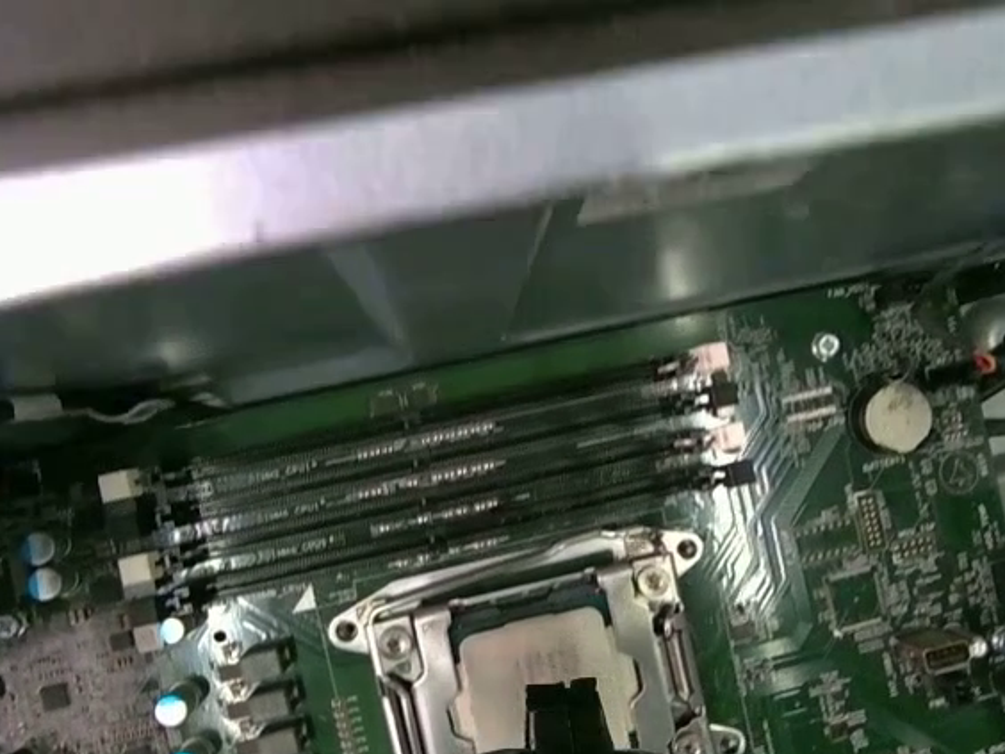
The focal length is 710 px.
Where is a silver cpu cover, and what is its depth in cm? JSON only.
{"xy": [458, 637], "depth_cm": 18.3}
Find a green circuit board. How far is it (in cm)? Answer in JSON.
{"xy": [854, 548], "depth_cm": 20.0}
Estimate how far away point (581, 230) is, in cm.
9.4
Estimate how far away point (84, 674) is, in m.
0.179
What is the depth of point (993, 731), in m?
0.203
